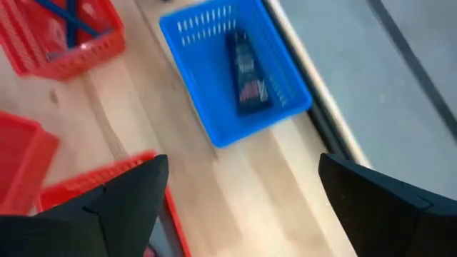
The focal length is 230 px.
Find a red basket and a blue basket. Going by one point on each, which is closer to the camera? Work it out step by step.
Red basket: pixel (23, 163), depth ≈ 21.3 cm
Blue basket: pixel (196, 27), depth ≈ 27.0 cm
Compare the depths: 21.3 < 27.0
Closer to the camera: red basket
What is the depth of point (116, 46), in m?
0.263
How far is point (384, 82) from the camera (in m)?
1.143
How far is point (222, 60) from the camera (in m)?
0.293
